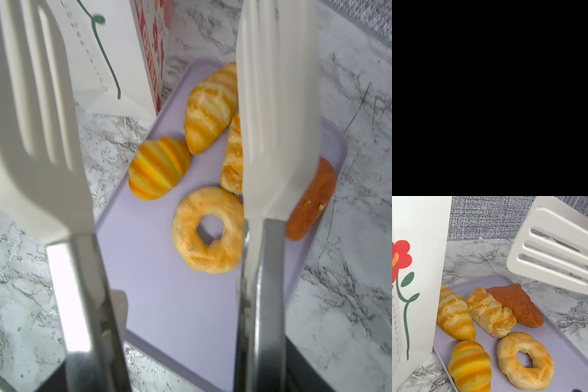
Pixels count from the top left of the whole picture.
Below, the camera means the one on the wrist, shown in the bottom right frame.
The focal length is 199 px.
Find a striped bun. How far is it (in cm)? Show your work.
Position in the image: (469, 370)
Opposite edges: (448, 368), (491, 371)
Size in pixels = √((491 - 448)² + (371 - 368)²) = 43 px
Real size ≈ 6.7 cm
Distance = focal length × real size / size in pixels = 199 × 6.7 / 43 = 31.0 cm
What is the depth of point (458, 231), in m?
0.68
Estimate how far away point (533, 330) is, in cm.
44.1
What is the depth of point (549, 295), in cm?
54.5
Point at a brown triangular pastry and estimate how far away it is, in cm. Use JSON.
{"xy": [517, 302], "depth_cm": 43.2}
